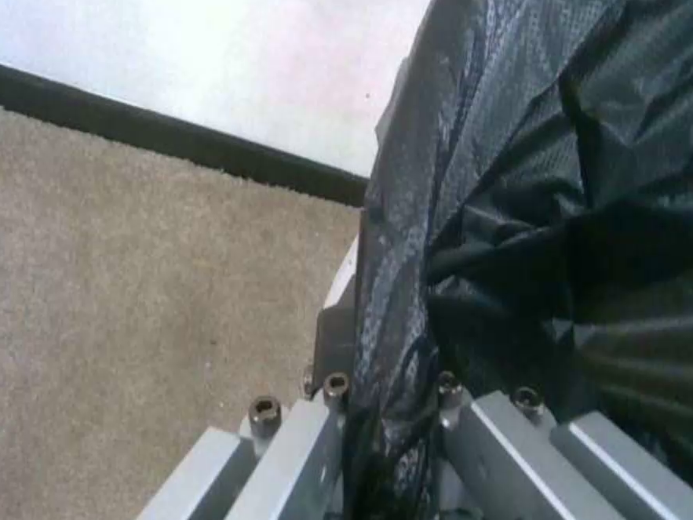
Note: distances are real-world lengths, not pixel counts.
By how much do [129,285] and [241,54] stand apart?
24.8cm

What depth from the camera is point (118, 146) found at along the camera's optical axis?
51.6 cm

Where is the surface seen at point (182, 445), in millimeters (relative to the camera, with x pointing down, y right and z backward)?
(156, -184, -422)

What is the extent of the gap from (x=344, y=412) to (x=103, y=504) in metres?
0.398

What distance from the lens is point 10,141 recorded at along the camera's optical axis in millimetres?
466

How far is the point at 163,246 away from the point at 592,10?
49.2 centimetres

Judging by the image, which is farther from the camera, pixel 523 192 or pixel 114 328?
pixel 114 328

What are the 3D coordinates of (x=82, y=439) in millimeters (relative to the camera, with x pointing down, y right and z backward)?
(140, -274, -388)

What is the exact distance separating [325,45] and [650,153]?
0.358 meters

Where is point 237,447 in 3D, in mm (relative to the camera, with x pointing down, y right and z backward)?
(32, -25, -86)

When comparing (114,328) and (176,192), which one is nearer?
(114,328)

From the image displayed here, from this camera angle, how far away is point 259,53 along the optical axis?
1.437 ft

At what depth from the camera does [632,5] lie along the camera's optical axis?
0.124 metres

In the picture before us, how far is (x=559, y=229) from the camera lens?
16.2 centimetres

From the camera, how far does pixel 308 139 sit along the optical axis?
0.539m

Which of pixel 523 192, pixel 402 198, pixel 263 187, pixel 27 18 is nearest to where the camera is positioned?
pixel 402 198

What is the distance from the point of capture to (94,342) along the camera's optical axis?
42.5 centimetres

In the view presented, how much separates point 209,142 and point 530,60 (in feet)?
1.581

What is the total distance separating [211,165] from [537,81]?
1.671ft

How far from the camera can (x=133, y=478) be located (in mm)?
394

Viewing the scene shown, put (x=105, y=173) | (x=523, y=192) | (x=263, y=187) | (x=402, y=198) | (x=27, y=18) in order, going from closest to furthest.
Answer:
(x=402, y=198)
(x=523, y=192)
(x=27, y=18)
(x=105, y=173)
(x=263, y=187)

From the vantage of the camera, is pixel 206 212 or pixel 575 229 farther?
pixel 206 212

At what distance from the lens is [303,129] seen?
526 mm
